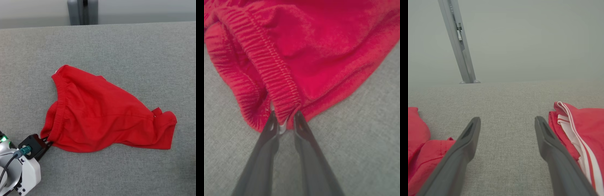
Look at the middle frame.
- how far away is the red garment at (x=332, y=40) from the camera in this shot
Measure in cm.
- 9.8 centimeters
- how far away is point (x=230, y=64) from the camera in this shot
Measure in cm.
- 9.5 centimeters
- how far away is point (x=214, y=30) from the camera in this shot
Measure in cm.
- 8.8 centimeters
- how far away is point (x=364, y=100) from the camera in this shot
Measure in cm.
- 10.9 centimeters
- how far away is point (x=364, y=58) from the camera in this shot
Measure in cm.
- 10.3 centimeters
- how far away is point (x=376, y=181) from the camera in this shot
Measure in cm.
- 9.3 centimeters
